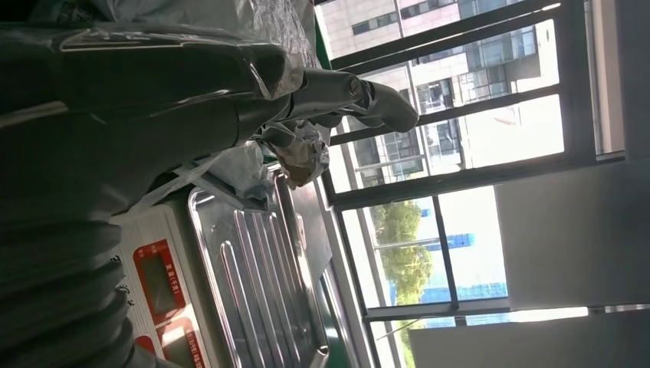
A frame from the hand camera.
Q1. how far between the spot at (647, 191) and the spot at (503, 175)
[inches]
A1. 29.9 in

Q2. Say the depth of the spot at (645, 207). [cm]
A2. 195.5 cm

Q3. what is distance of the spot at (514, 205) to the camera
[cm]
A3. 230.1 cm

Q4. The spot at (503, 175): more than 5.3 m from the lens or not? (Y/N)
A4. N

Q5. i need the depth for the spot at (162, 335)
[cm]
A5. 25.7 cm

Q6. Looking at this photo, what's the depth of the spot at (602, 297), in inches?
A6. 85.2 in

